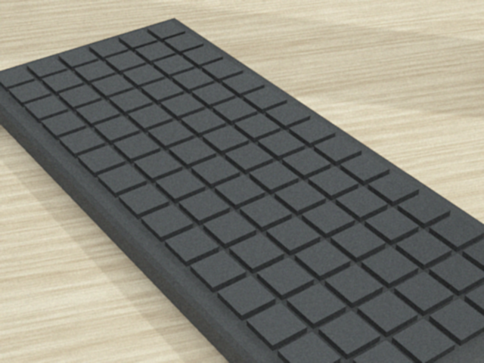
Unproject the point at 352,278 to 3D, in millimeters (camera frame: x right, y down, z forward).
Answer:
(43, 38, 366)

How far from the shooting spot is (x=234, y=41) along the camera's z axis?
1.855 ft

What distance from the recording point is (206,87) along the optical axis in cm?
48.7

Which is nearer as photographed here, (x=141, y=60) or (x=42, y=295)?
(x=42, y=295)

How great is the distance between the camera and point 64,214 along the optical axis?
427mm

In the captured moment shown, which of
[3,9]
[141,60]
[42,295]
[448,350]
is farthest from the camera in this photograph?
[3,9]

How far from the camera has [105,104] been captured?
0.473m

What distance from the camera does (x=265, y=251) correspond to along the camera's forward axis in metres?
0.380

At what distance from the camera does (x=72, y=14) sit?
1.953 feet

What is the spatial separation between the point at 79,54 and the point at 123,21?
3.10 inches

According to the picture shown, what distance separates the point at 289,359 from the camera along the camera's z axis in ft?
1.087

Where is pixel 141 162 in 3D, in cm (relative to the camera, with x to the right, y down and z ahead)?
(-4.6, -0.9, 43.1)

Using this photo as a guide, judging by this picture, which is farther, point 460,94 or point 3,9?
point 3,9

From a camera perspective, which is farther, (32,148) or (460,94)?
(460,94)

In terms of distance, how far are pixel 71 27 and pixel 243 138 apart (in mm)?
186

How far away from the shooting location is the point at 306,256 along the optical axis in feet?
1.237

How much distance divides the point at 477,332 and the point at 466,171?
0.129 meters

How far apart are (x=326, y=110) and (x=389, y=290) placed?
0.521ft

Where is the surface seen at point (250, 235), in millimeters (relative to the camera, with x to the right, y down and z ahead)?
(4, 23, 391)

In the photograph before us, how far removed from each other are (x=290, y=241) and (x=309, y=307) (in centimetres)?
3.9

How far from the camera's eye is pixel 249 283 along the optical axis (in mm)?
364

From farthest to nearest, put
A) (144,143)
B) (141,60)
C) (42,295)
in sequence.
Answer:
(141,60) → (144,143) → (42,295)

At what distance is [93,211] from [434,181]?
162 mm
